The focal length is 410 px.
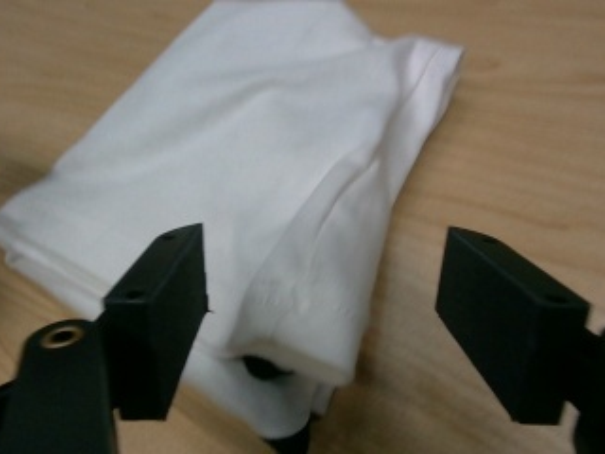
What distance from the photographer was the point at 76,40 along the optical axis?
1.034 feet

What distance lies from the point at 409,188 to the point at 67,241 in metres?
0.137

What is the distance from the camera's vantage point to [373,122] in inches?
5.99

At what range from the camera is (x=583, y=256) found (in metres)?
0.142

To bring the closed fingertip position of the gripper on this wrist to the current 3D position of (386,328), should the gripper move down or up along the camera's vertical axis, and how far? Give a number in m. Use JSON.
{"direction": "down", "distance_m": 0.027}

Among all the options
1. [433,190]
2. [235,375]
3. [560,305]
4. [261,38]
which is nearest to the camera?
[560,305]

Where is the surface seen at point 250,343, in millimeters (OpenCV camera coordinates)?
(-13, 28, 99)

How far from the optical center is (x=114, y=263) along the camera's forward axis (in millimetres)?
142

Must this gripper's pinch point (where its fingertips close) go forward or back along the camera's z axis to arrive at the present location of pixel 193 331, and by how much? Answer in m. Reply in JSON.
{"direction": "back", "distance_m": 0.026}

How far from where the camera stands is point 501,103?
7.69 inches

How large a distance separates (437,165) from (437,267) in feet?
0.168

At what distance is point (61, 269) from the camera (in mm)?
151

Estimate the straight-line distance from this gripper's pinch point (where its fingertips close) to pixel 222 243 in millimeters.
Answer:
43

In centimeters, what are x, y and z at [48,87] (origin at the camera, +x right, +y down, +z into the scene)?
(-17.5, -9.6, 27.4)

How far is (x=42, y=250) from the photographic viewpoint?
0.156m

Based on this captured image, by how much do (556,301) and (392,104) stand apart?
0.113 m

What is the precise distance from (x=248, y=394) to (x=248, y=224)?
5.5 cm

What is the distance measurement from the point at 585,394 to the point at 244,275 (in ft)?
0.297

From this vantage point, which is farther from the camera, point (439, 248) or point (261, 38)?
point (261, 38)

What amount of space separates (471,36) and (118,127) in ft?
0.640

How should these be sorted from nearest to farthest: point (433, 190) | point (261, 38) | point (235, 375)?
1. point (235, 375)
2. point (433, 190)
3. point (261, 38)

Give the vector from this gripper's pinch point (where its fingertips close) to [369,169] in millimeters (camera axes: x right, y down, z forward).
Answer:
(18, -25, 24)

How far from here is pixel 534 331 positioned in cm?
6.6

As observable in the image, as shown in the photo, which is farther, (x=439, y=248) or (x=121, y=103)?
(x=121, y=103)

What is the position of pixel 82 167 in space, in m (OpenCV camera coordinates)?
(-0.102, -0.028, 0.185)

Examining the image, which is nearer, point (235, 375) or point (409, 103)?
point (235, 375)

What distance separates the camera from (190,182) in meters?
0.160
